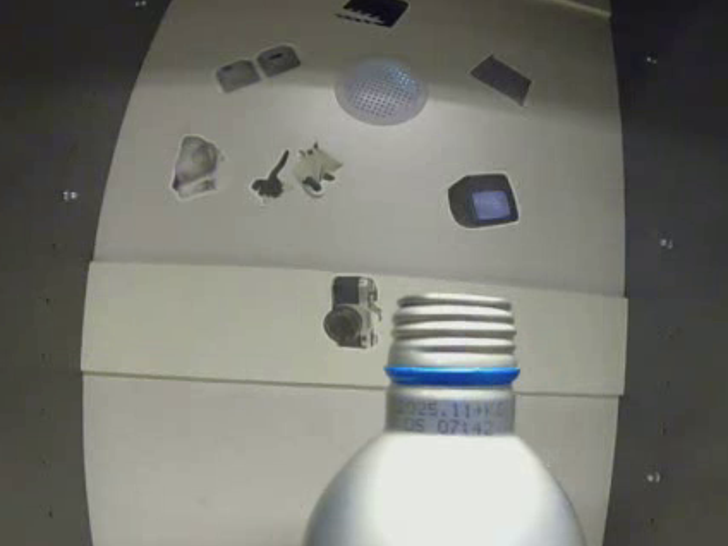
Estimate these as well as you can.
**Question:** distance camera the spot at pixel 145,407
**Answer:** ~29.7 cm

**Question:** distance camera the spot at pixel 577,347
**Answer:** ~31.8 cm

**Question:** distance camera the spot at pixel 601,414
**Answer:** ~31.4 cm

**Question:** distance camera the spot at pixel 342,545
**Answer:** ~9.0 cm

**Question:** distance camera the spot at pixel 409,462
**Answer:** ~9.8 cm

**Question:** distance camera the spot at pixel 620,462
**Answer:** ~29.9 cm

**Question:** Can you tell how far the spot at pixel 545,424 is from the camera?
**Answer:** ~31.3 cm

